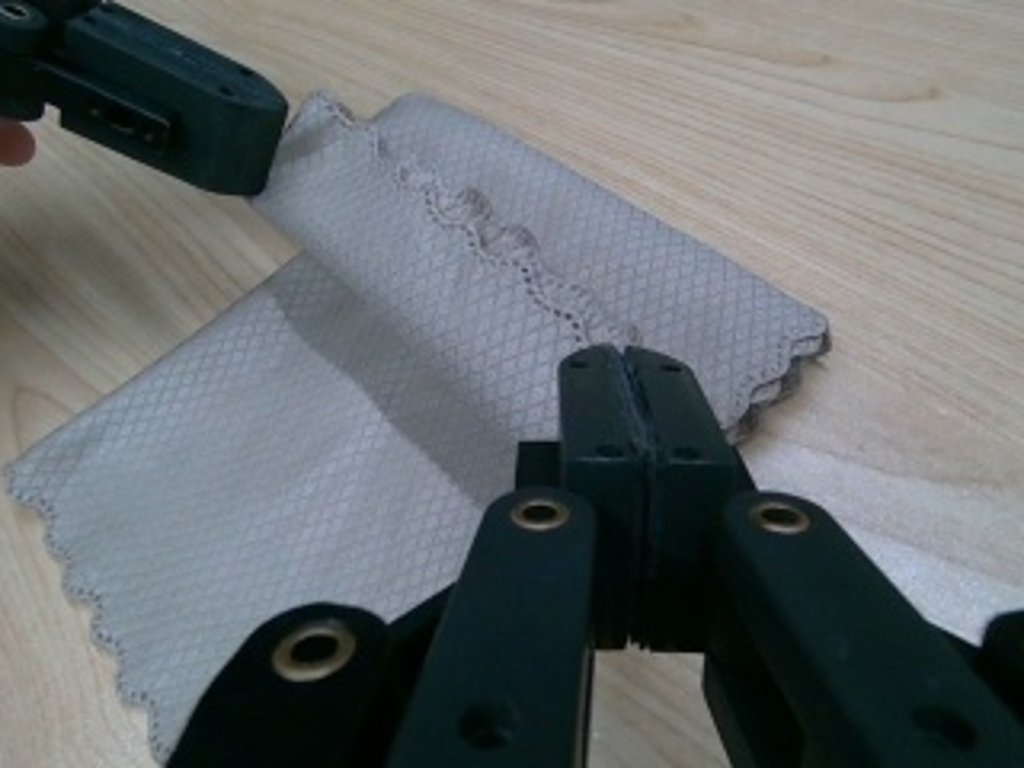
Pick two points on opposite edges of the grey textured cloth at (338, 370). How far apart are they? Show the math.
True size ≈ 15.3 cm
Opposite edges: (49, 534), (629, 207)
Size in pixels = √((629 − 49)² + (534 − 207)²) = 666 px
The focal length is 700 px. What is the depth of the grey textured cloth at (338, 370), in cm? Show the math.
Depth = focal length × true size / size in pixels = 700 × 15.3 / 666 = 16.1 cm
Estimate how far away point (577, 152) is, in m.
0.20
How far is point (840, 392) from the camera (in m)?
0.14
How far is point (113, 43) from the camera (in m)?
0.13
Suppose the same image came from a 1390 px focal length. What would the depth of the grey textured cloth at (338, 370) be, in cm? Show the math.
Depth = focal length × true size / size in pixels = 1390 × 15.3 / 666 = 31.9 cm
